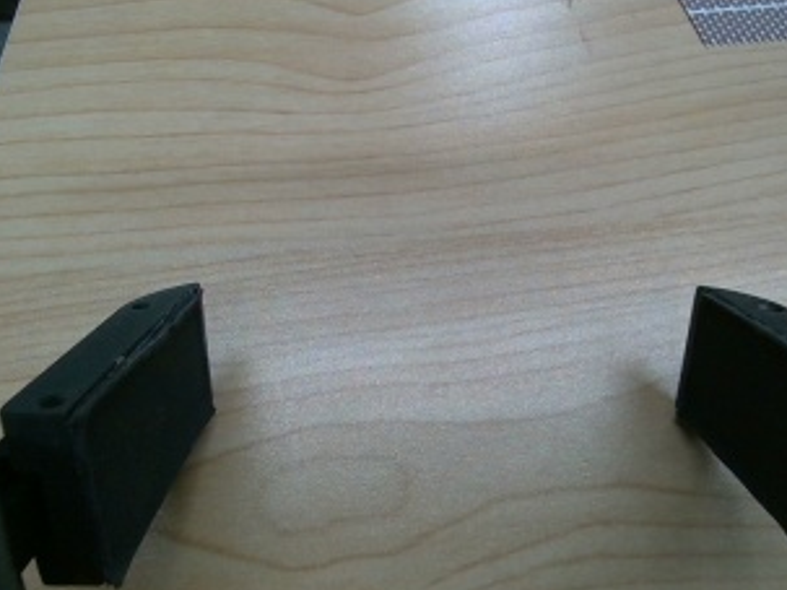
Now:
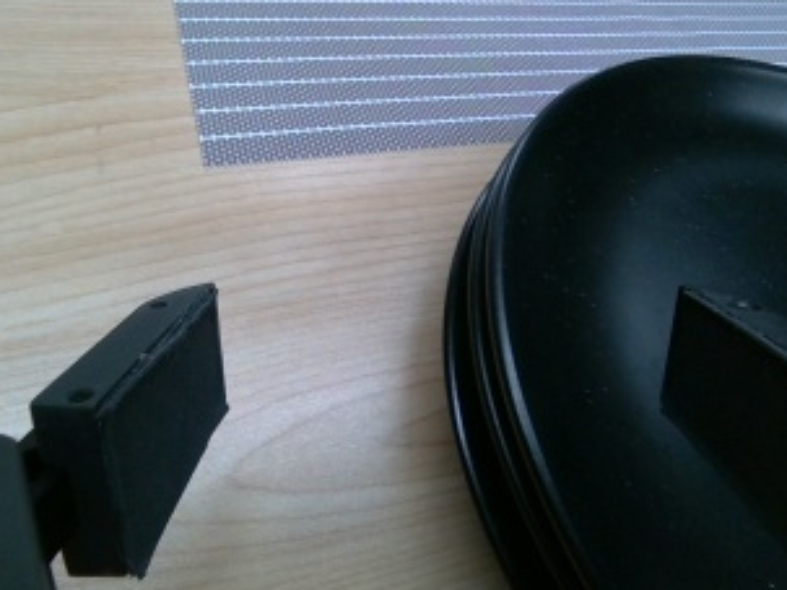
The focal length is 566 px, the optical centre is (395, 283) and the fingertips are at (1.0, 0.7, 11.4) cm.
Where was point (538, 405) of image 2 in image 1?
out of view
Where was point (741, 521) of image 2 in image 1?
out of view
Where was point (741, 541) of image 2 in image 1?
out of view
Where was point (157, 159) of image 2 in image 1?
[646, 36]
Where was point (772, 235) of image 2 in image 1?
out of view
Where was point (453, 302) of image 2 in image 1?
out of view
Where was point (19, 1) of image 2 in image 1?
out of view
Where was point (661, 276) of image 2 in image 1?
out of view
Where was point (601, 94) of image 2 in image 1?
out of view
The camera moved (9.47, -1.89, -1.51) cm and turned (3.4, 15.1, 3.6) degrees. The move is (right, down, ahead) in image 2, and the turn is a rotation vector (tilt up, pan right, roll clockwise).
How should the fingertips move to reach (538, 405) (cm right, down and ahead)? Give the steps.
Same point in image 1: out of view, so can't triangulate
Depth by eye ≈ 12.2 cm
Right of the camera = (x - centre x) × depth / focal length = (538 - 395) × 12.2 / 566 = 3.1 cm
Down from the camera = (y - centre y) × depth / focal length = (405 - 283) × 12.2 / 566 = 2.6 cm
Offset = (right, down, depth) - fingertips = (3.1, 2.6, 12.2) - (1.0, 0.7, 11.4) = (2.1, 1.9, 0.8) cm
Would closing now pinch that exact spot? no
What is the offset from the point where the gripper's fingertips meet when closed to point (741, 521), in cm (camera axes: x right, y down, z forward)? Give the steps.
Same point in image 1: out of view, so can't triangulate
Depth by eye ≈ 11.8 cm
Right of the camera = (x - centre x) × depth / focal length = (741 - 395) × 11.8 / 566 = 7.2 cm
Down from the camera = (y - centre y) × depth / focal length = (521 - 283) × 11.8 / 566 = 5.0 cm
Offset = (right, down, depth) - fingertips = (7.2, 5.0, 11.8) - (1.0, 0.7, 11.4) = (6.2, 4.3, 0.4) cm
Would closing now pinch that exact spot? no
